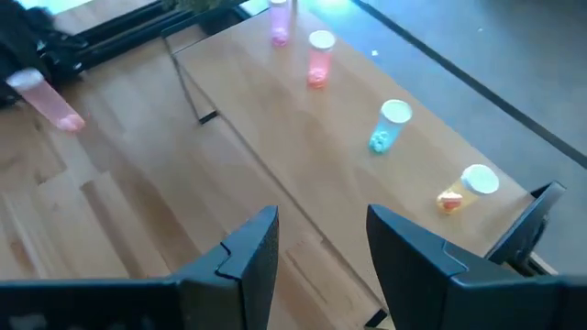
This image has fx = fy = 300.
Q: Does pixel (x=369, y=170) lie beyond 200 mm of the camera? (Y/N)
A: Y
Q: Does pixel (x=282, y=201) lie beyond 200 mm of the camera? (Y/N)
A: Y
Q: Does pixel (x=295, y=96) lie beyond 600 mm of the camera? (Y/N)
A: N
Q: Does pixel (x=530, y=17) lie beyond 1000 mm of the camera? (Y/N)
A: Y
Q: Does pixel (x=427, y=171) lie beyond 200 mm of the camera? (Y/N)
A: Y
